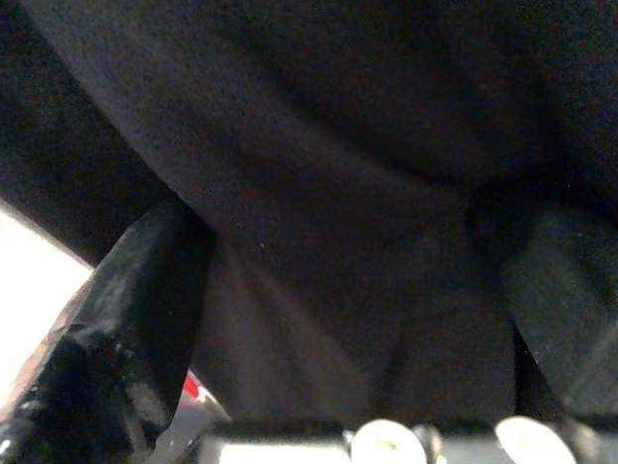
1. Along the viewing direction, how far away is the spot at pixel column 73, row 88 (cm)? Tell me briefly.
7.1 cm, roughly.
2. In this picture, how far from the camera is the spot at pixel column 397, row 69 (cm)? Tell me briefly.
6.1 cm from the camera.
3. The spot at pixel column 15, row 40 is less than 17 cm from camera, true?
Yes.
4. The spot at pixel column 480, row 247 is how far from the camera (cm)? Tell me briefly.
I'd say 8.7 cm.
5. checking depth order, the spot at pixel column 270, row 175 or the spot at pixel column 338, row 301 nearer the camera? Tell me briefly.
The spot at pixel column 270, row 175 is closer to the camera.
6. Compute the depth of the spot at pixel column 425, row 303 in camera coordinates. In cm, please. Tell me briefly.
Estimated at 10.5 cm.
